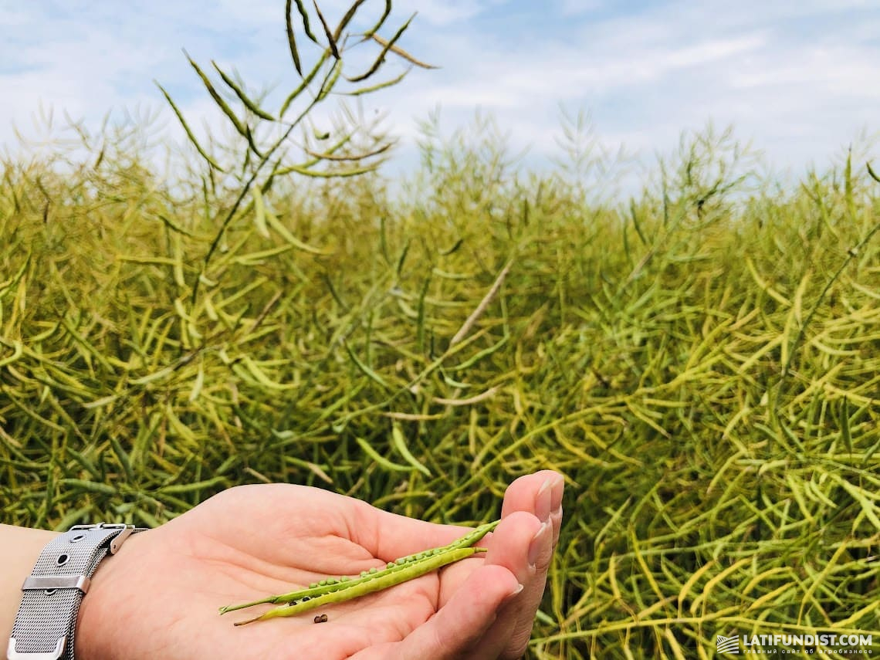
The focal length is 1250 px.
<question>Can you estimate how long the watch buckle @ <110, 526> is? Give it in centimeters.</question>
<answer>Judging from the image, the watch buckle @ <110, 526> is about 1.9 centimeters long.</answer>
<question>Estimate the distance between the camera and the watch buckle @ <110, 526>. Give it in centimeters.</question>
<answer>The depth of the watch buckle @ <110, 526> is 41.2 centimeters.</answer>
